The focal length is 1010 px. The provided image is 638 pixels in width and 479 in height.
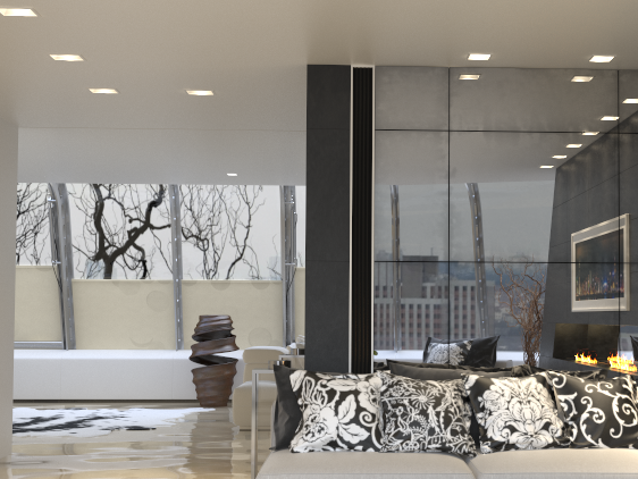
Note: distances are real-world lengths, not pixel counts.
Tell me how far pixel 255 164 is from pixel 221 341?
3224 mm

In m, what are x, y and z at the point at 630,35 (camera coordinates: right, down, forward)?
(1.85, -1.21, 5.90)

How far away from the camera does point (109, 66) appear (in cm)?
695

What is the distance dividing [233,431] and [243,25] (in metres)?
5.80

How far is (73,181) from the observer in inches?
509

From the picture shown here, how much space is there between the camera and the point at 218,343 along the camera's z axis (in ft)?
44.4

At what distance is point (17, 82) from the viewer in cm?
749

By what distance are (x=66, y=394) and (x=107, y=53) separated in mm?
8590

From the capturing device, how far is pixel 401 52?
641 cm

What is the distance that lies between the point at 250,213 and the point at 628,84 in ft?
27.2

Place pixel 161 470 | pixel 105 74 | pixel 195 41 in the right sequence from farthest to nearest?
pixel 161 470 → pixel 105 74 → pixel 195 41

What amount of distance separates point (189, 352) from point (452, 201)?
27.7 feet

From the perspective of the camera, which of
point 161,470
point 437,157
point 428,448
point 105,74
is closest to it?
point 428,448

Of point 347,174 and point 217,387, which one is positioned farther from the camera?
point 217,387

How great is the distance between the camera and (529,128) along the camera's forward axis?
6.68m

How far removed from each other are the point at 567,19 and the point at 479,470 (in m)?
2.55

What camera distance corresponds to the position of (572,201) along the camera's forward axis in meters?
6.64

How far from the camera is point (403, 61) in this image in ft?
21.8

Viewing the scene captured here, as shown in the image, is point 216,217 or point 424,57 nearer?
point 424,57

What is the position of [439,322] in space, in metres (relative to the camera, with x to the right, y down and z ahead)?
(0.80, 0.55, 6.60)

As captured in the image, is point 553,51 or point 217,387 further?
point 217,387

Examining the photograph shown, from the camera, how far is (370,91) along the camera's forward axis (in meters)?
6.75

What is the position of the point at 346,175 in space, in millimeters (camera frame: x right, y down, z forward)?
(187, -424, 6699)
